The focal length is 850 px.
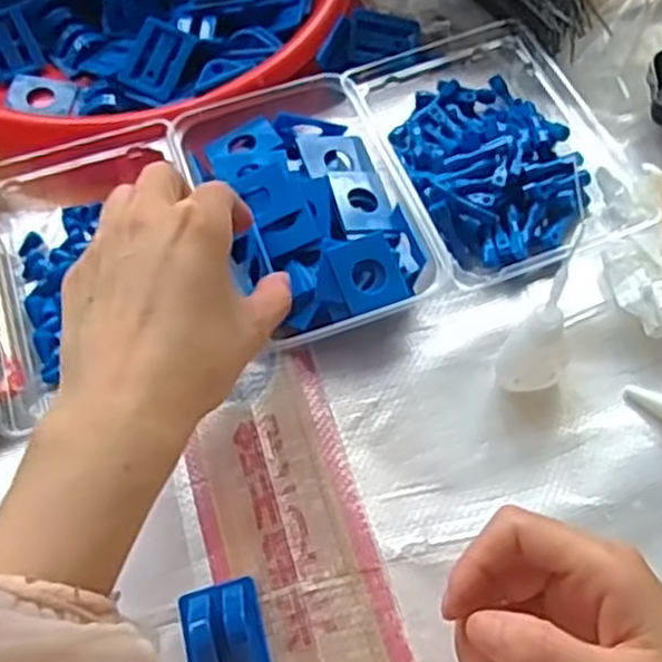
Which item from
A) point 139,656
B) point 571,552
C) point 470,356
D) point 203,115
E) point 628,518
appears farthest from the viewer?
point 203,115

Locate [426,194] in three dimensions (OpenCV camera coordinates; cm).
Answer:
(5.3, -7.5, 46.5)

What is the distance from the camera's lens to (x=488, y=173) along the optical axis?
0.467 meters

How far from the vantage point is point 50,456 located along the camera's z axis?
296 millimetres

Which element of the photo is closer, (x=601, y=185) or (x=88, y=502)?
(x=88, y=502)

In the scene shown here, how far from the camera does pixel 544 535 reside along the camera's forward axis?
31.7 centimetres

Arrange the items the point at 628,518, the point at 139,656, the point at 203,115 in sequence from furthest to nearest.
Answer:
the point at 203,115 → the point at 628,518 → the point at 139,656

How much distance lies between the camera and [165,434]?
0.309m

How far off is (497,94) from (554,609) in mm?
321

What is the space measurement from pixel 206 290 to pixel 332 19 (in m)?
0.275

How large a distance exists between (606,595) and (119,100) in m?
0.402

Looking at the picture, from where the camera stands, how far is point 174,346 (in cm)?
32.1

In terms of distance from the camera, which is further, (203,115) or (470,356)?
(203,115)

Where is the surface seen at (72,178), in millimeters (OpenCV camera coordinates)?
(-157, -94, 530)

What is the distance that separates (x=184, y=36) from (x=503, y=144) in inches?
8.20

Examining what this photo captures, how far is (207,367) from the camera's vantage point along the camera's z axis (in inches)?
12.98

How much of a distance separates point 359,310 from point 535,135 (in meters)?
0.157

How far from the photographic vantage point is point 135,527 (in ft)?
0.974

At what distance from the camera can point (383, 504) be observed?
40.0 centimetres

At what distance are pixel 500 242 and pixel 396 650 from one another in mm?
216

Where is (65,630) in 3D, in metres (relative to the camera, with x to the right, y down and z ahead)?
(-0.080, 0.091, 0.264)

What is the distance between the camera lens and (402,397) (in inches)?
16.89

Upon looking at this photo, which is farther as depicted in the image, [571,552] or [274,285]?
[274,285]
